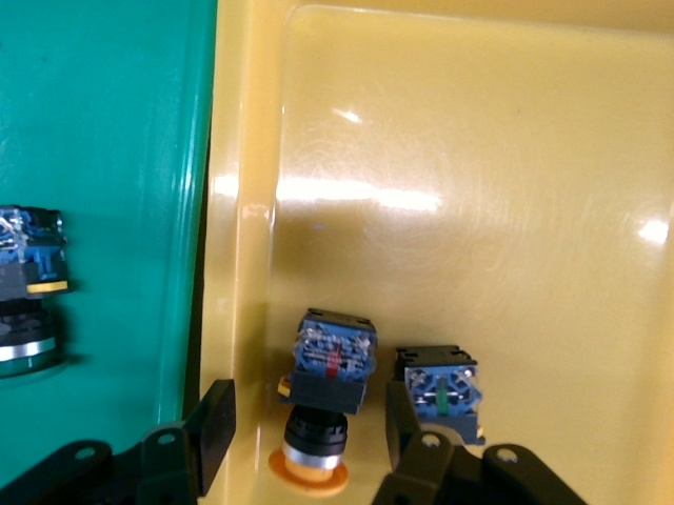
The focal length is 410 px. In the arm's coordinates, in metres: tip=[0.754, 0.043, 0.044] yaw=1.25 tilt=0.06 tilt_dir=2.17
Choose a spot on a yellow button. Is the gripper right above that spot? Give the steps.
Yellow button: pixel (321, 406)
Going straight down, the gripper lands at: (313, 386)
Gap right in the picture ≈ 0.003 m
Gap up in the picture ≈ -0.009 m
Picture right, in the arm's axes = (cos(yaw), sin(yaw)) = (cos(1.25), sin(1.25)) = (0.315, 0.949)
Picture up, in the arm's axes = (-sin(yaw), cos(yaw)) = (-0.949, 0.315)
Move = gap right * picture right + gap up * picture up = 0.003 * (0.315, 0.949) + (-0.009) * (-0.949, 0.315) = (0.009, 0.000) m
Goal = tip + move = (0.754, 0.043) + (0.009, 0.000) = (0.763, 0.043) m
Length of the move = sqrt(0.009^2 + 0.000^2) = 0.009 m
Lined up (within 0.02 m)? 0.009 < 0.02, so yes
